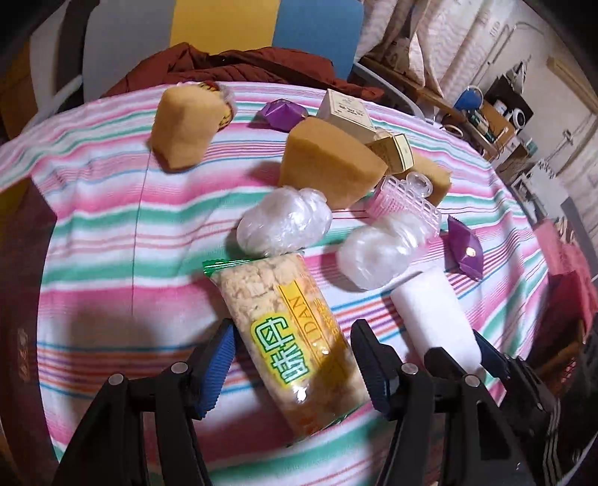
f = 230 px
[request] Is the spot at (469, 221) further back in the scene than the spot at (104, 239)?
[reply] yep
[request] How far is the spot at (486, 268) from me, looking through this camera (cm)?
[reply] about 21.2 centimetres
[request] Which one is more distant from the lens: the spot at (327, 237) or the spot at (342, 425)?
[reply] the spot at (327, 237)
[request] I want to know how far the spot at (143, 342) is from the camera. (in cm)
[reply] about 10.4 centimetres
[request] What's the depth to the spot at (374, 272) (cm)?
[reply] about 13.9 centimetres
